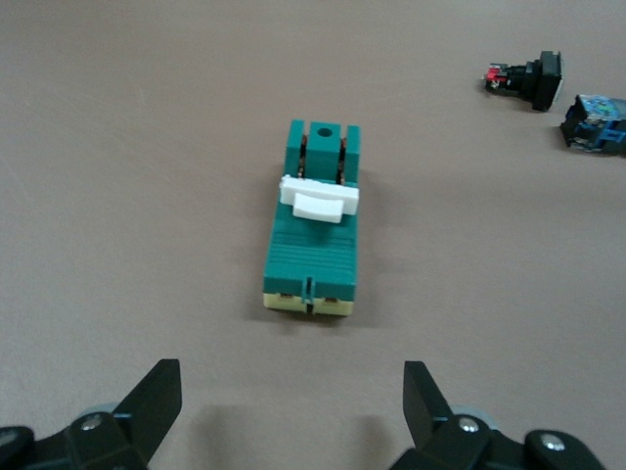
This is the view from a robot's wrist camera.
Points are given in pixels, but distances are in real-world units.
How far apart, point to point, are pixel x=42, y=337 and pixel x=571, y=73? I get 49.8 cm.
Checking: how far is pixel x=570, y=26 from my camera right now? Its depth is about 47.9 cm.
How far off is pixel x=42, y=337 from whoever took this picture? 17.5 cm from the camera.
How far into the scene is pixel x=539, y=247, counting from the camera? About 23.0 cm.
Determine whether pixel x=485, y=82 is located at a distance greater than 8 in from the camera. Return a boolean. True
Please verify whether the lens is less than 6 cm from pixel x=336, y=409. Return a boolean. False
